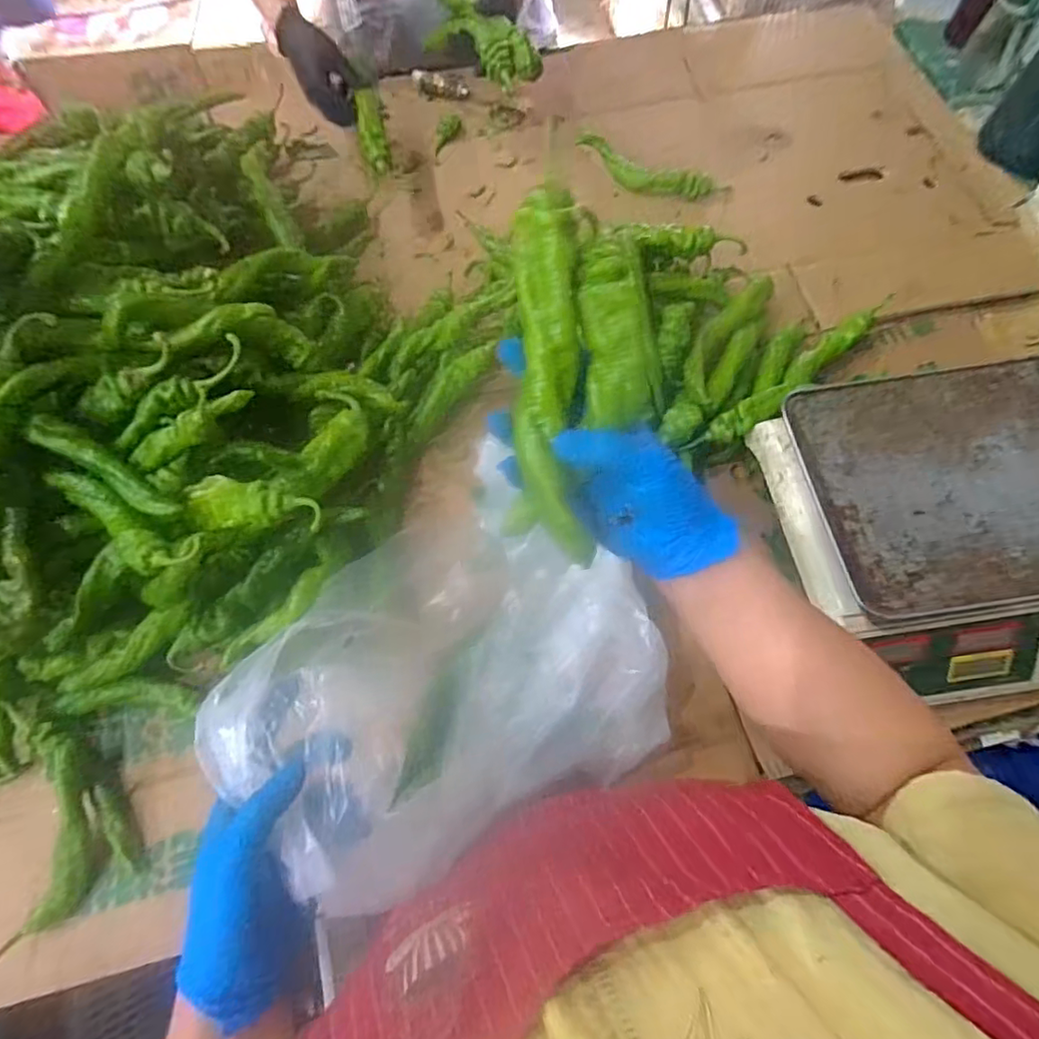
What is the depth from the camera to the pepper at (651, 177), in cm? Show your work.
Edges: (577, 139), (721, 191)
Real size parallel to the image plane ≈ 22.4 cm
Size in the image = √((721 - 577)² + (191 - 139)²) = 153 px
Focal length ≈ 580 px
Distance = focal length × real size / size in the image = 580 × 22.4 / 153 = 84.9 cm
